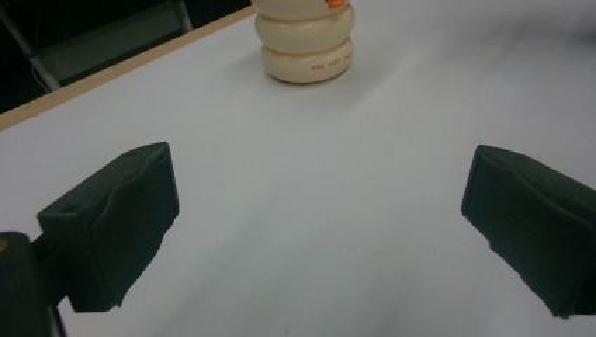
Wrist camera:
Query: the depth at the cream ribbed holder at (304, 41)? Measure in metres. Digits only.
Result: 0.288
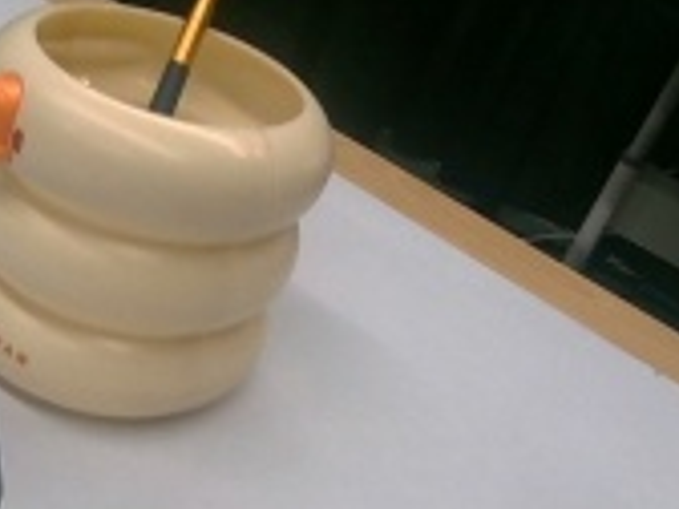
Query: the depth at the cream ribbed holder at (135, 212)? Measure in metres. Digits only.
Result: 0.221
